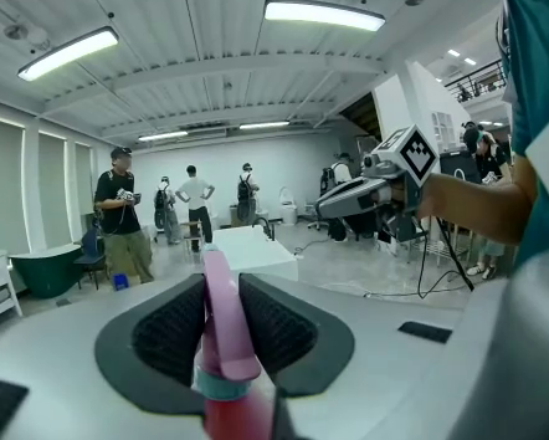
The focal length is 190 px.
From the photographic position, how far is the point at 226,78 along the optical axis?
7.898 ft

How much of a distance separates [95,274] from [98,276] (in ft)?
1.07

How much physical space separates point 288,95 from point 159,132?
314.3cm

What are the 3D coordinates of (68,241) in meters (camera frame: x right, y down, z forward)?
(-3.949, 0.688, 2.379)

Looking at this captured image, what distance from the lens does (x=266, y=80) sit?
2.70 metres

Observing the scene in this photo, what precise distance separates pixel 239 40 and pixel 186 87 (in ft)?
4.38

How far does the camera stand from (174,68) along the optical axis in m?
1.67

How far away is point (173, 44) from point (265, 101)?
8.445 ft

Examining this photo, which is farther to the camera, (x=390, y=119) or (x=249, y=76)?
(x=390, y=119)

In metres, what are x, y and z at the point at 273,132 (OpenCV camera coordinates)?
(0.054, -2.335, 4.724)

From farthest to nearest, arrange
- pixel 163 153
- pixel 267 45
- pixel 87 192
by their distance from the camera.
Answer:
pixel 163 153 → pixel 87 192 → pixel 267 45

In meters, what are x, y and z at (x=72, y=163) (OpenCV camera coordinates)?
(-4.025, -0.962, 2.282)

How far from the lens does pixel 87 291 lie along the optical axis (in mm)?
1843

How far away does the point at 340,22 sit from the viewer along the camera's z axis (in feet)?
3.97

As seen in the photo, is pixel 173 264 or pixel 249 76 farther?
pixel 173 264

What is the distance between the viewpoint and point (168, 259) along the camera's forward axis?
3.38m

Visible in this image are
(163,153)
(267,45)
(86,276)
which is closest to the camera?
(267,45)

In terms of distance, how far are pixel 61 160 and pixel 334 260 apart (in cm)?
538.8

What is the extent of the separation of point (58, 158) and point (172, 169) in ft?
8.88

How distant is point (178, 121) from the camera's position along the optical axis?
3.34 metres

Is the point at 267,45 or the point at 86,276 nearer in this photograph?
the point at 267,45

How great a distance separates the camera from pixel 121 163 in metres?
1.46

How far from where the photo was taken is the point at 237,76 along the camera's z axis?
7.895ft
